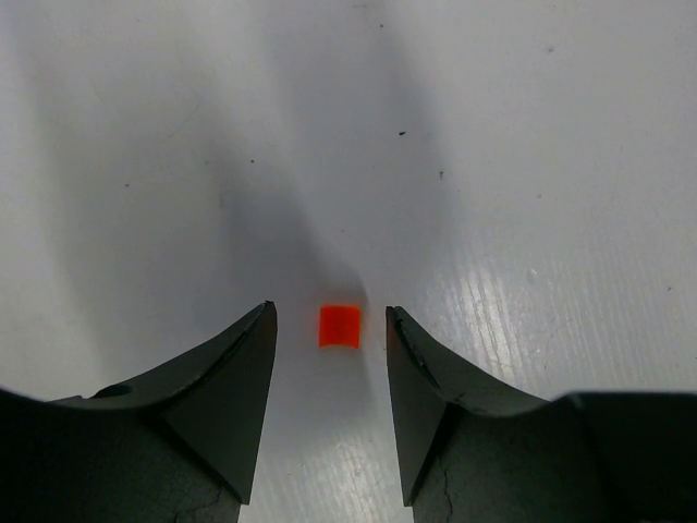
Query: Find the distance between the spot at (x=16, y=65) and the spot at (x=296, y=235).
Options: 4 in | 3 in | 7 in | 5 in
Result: 5 in
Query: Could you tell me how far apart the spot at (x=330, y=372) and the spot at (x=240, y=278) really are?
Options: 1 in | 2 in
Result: 2 in
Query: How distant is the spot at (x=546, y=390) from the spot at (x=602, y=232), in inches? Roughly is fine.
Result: 3 in
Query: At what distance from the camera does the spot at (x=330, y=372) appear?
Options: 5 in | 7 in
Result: 7 in
